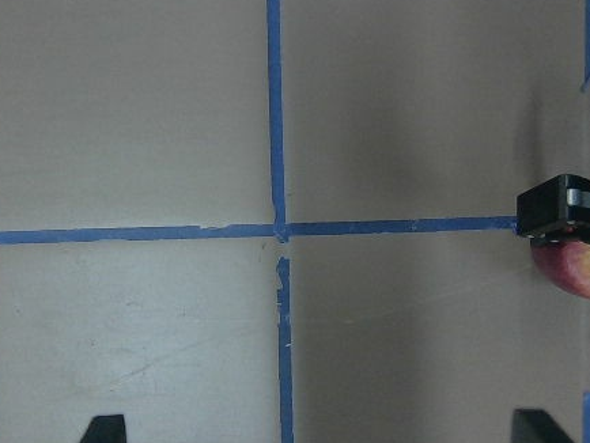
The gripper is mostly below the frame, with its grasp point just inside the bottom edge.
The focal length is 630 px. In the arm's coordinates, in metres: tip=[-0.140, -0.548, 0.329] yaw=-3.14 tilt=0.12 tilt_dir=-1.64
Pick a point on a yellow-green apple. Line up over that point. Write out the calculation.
Yellow-green apple: at (586, 271)
Going straight down, the gripper lands at: (282, 274)
Error right in the image ≈ 0.205 m
Error up in the image ≈ 0.006 m
Image right, in the arm's axes = (cos(yaw), sin(yaw)) = (cos(-3.14), sin(-3.14)) = (-1.000, -0.002)
Image up, in the arm's axes = (-sin(yaw), cos(yaw)) = (0.002, -1.000)
Move = error right × image right + error up × image up = 0.205 × (-1.000, -0.002) + 0.006 × (0.002, -1.000) = (-0.205, -0.006) m
Goal = tip + move = (-0.140, -0.548) + (-0.205, -0.006) = (-0.345, -0.554) m
Length of the move = √((-0.205)² + (-0.006)²) = 0.205 m
Already lined up (within 0.02 m)? 0.205 ≥ 0.02, so no
